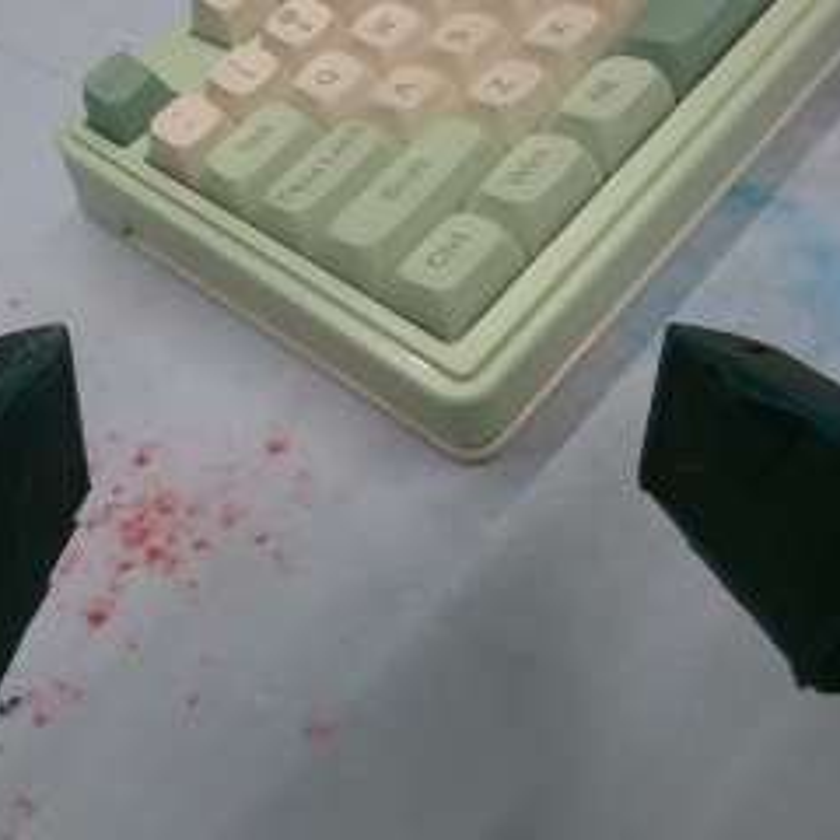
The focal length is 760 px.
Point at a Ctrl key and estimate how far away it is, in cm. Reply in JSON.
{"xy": [463, 267], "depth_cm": 13.4}
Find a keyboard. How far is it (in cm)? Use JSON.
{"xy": [421, 173], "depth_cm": 14.8}
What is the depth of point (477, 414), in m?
0.135
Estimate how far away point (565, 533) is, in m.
0.134
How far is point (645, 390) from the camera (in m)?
0.143
